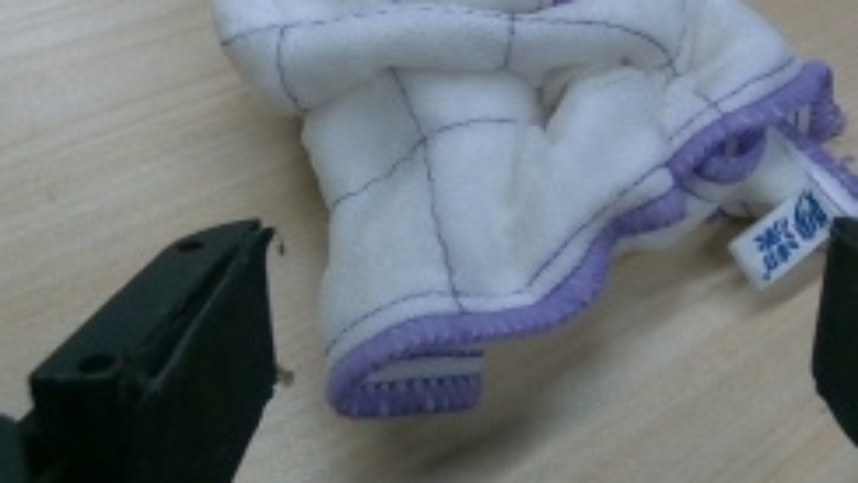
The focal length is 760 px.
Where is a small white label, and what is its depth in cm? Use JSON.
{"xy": [789, 232], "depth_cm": 16.7}
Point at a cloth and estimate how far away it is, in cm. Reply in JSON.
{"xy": [555, 106], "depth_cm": 15.2}
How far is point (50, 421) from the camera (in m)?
0.064
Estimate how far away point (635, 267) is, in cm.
17.0
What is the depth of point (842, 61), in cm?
23.0
